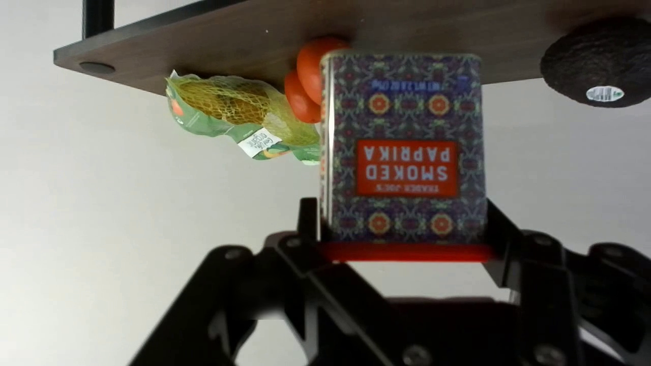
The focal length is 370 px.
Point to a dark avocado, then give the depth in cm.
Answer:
(599, 60), 28.3 cm

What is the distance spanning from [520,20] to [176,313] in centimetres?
32.4

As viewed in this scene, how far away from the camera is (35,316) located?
3.614 ft

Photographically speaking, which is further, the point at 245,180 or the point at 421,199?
the point at 245,180

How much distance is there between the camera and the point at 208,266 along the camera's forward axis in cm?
10.8

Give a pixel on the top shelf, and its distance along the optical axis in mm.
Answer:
(234, 40), 336 mm

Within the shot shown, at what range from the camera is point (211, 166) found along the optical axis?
33.22 inches

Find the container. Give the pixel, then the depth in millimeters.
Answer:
(404,122), 139 millimeters

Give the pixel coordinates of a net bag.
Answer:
(229,104)

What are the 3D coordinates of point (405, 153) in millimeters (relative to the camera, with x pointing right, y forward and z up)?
(29, 138, 11)

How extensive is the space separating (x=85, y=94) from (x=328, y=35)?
984 mm

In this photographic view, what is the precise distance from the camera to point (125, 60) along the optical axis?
1.242ft

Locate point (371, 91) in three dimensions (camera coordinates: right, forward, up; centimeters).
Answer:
(1.6, 14.0, 3.5)

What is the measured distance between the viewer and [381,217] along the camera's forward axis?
0.135 m

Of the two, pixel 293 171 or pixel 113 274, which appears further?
pixel 113 274

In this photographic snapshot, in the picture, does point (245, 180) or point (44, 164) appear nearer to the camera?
point (245, 180)

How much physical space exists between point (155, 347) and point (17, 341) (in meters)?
1.448

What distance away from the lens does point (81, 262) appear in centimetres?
103.3

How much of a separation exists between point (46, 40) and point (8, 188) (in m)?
0.488

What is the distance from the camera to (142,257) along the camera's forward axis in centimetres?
93.7

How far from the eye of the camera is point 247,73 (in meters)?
0.425
